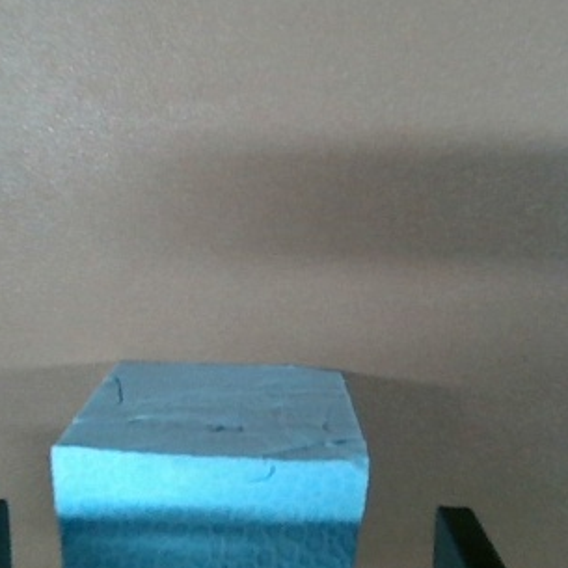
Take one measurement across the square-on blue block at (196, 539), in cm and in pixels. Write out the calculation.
Physical size ≈ 5.3 cm
Edges: (62, 539), (356, 539)
Size in the image = 356 - 62 = 294 px
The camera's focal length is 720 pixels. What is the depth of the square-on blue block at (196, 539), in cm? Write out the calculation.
Distance from the camera = focal length · physical size / size in the image = 720 · 5.3 / 294 = 13.0 cm
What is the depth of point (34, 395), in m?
0.194
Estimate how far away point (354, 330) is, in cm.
19.1
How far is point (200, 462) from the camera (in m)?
0.126
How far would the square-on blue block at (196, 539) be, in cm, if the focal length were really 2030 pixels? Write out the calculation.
Distance from the camera = focal length · physical size / size in the image = 2030 · 5.3 / 294 = 36.6 cm
